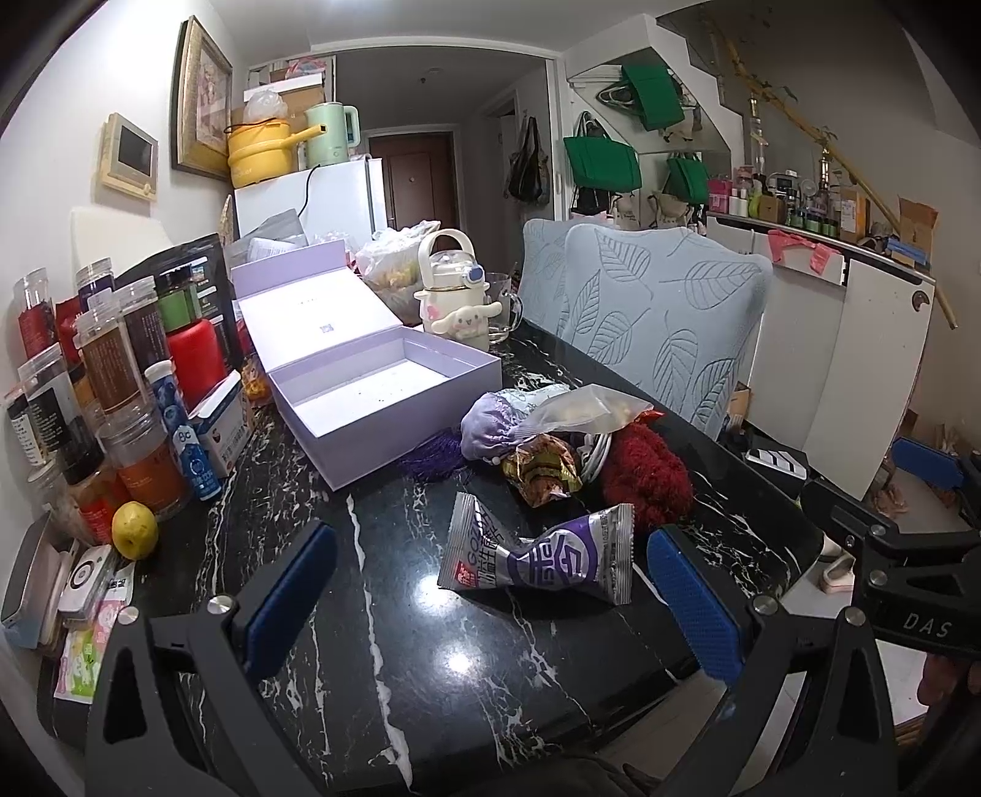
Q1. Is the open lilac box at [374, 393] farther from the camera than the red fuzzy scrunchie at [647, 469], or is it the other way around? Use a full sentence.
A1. In this photo, of the open lilac box at [374, 393] and the red fuzzy scrunchie at [647, 469], the more distant one is the open lilac box.

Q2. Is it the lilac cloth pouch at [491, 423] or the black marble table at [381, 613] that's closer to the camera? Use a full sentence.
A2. Of the lilac cloth pouch at [491, 423] and the black marble table at [381, 613], the camera is closer to the black marble table.

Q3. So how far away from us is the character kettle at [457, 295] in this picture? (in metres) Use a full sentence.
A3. The character kettle at [457, 295] is at a depth of 0.487 m.

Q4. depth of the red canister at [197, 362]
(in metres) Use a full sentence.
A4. Seen from the camera, the red canister at [197, 362] lies at a depth of 0.368 m.

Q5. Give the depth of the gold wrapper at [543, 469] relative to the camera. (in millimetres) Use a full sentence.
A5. The distance from the camera to the gold wrapper at [543, 469] is 284 mm.

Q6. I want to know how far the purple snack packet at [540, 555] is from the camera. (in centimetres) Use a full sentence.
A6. In this image, the depth of the purple snack packet at [540, 555] is roughly 20.4 cm.

